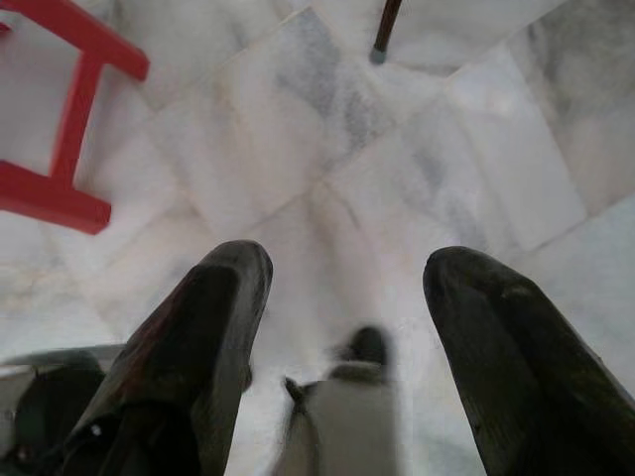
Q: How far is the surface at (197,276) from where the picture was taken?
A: 7.3 centimeters.
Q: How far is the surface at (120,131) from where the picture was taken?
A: 71.0 centimeters.
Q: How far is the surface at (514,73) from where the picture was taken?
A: 63.9 centimeters.
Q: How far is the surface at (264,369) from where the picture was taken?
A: 65.2 centimeters.
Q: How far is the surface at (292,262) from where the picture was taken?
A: 66.0 centimeters.
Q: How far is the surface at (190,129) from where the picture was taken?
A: 69.5 centimeters.
